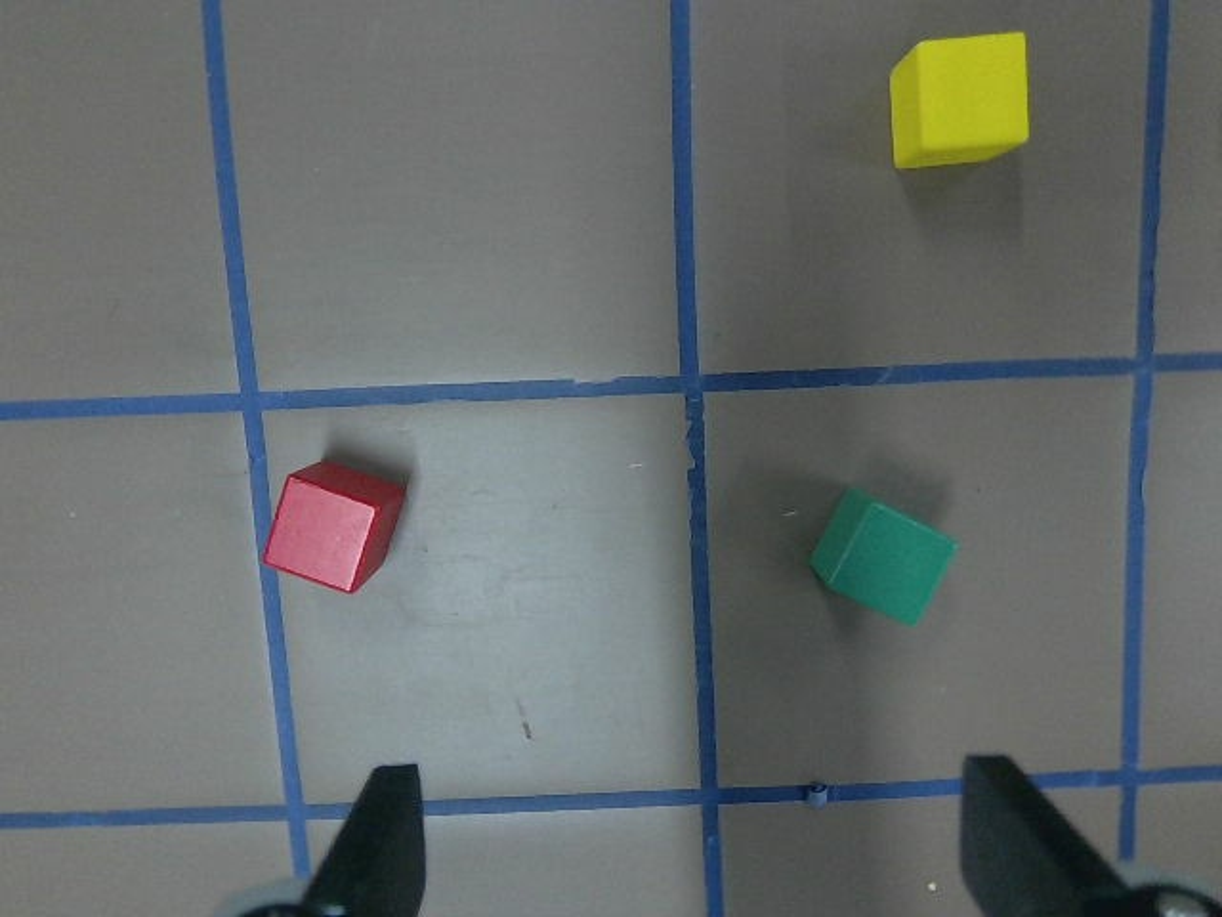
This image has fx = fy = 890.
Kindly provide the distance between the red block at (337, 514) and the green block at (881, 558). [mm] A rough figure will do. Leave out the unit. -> 270
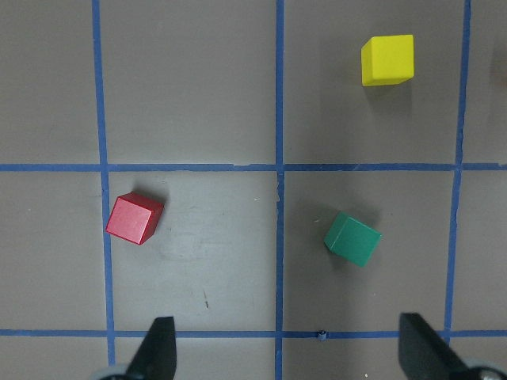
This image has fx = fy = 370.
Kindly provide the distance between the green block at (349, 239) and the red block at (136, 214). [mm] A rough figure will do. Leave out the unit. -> 268
